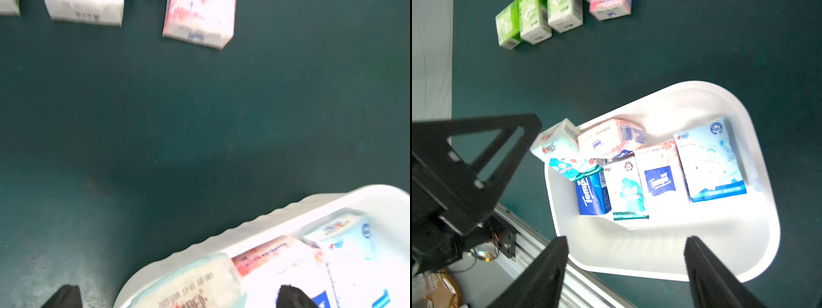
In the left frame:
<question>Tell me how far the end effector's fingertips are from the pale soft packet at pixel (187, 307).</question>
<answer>3.5 centimeters</answer>
